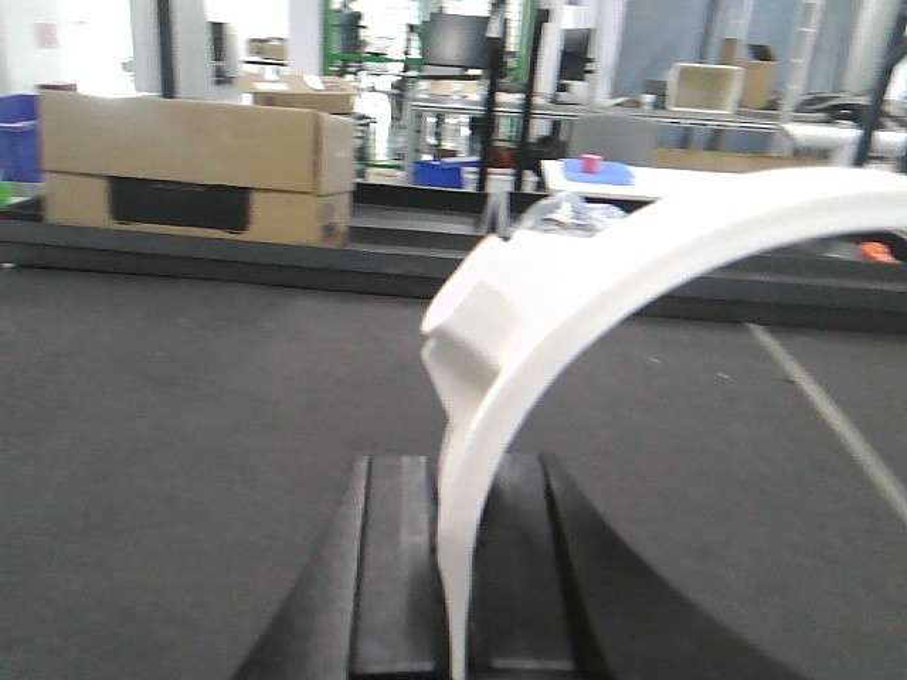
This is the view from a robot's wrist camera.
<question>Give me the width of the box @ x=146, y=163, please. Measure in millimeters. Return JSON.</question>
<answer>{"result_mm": 219}</answer>
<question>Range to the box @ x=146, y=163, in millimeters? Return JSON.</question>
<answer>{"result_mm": 1177}</answer>
